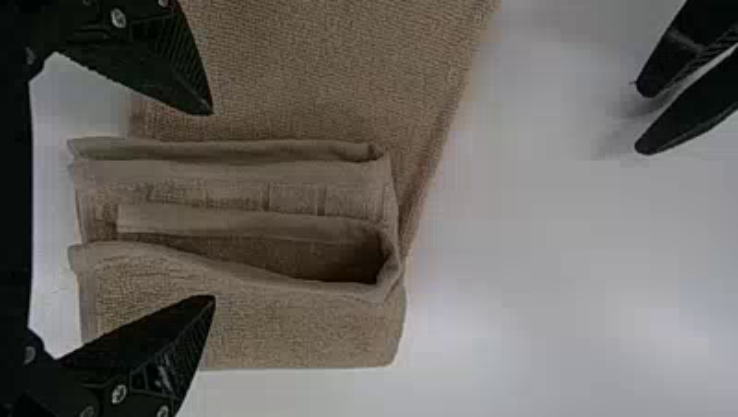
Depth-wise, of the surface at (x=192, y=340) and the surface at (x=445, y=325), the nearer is the surface at (x=192, y=340).
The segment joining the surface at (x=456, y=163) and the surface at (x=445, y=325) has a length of 13.2 cm.
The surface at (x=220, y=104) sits 20.7 cm from the camera.
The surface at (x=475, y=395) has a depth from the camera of 35.5 cm.
